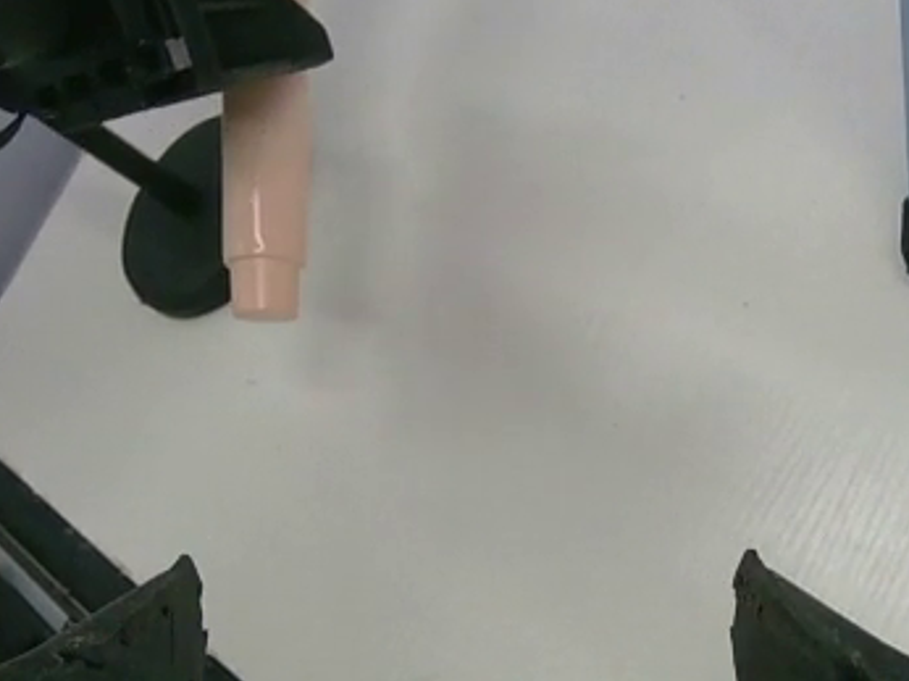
- How far across, left or right, is the short black round-based mic stand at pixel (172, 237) from the jaws? (in millimeters)
= 166 to the left
- By how much should the gripper move forward to bring its tips level with the beige-pink toy microphone? (in millimeters) Just the number.
= 226
- Would moving the gripper 200 mm in its pointing direction leave it still before the short black round-based mic stand? (Y/N)
= Y.
- Gripper needs to go left or right to reach the beige-pink toy microphone?
= left
